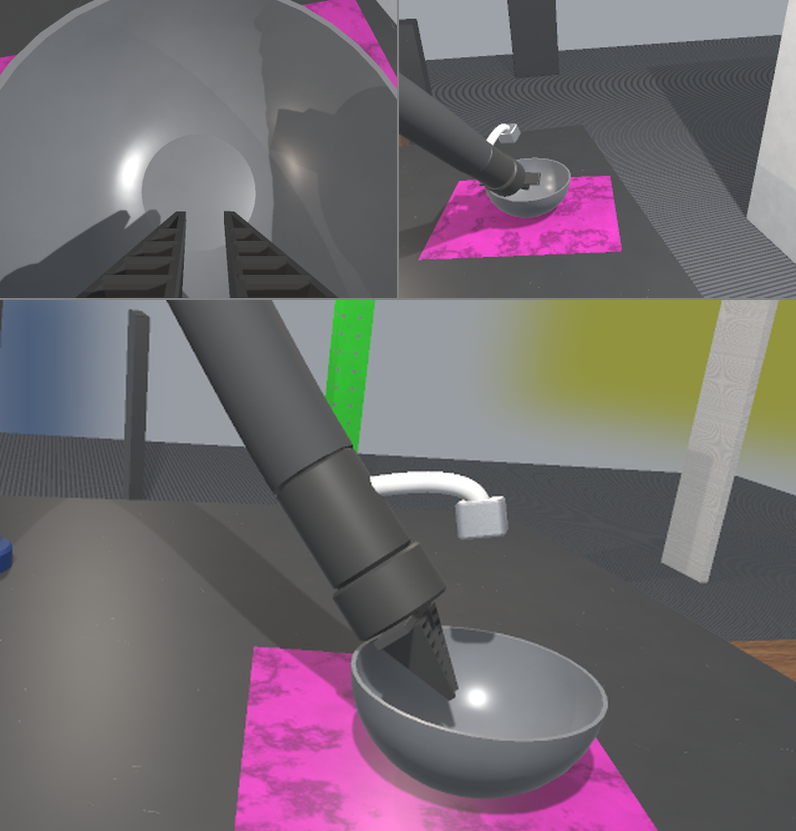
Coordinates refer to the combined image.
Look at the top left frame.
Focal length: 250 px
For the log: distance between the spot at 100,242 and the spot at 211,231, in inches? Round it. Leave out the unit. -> 2
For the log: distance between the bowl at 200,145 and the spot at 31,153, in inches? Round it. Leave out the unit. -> 3
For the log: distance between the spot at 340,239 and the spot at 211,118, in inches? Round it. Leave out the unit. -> 4
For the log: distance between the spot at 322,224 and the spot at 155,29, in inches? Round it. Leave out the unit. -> 5
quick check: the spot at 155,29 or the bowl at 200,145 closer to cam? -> spot at 155,29
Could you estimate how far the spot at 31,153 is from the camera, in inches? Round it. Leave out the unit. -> 4
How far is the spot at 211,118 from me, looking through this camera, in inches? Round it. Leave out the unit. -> 6
